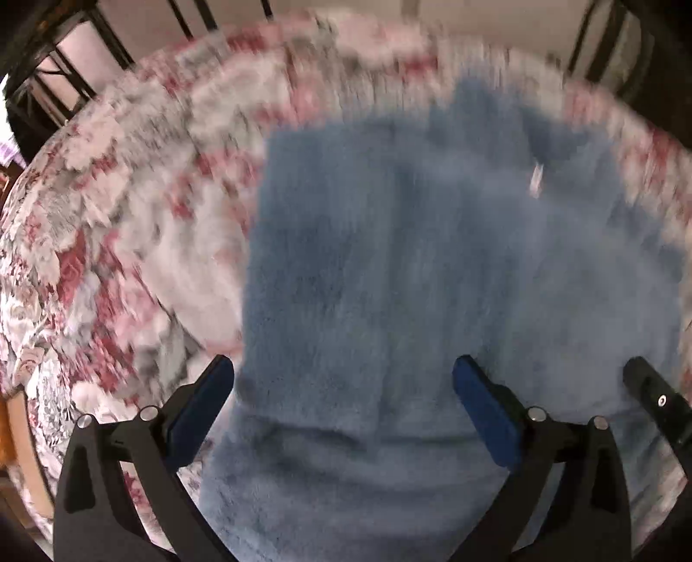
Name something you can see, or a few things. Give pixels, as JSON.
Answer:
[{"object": "floral cloth", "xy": [108, 225]}]

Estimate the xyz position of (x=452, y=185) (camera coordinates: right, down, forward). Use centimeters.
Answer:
(6.6, -6.1, 14.4)

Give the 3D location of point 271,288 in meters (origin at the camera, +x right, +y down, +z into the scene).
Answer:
(-0.040, 0.001, 0.144)

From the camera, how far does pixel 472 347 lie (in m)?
0.14

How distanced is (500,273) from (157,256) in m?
0.22

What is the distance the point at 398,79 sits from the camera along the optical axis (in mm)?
142

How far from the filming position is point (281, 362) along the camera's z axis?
0.458ft

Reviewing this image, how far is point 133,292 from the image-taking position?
14.1 centimetres

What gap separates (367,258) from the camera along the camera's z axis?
144mm

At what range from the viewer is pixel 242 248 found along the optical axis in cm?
14.2

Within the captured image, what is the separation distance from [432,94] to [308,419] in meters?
0.22

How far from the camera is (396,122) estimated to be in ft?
0.49

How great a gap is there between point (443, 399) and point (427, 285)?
65 mm

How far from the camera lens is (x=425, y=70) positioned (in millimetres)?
141

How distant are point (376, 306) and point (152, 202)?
17.5cm
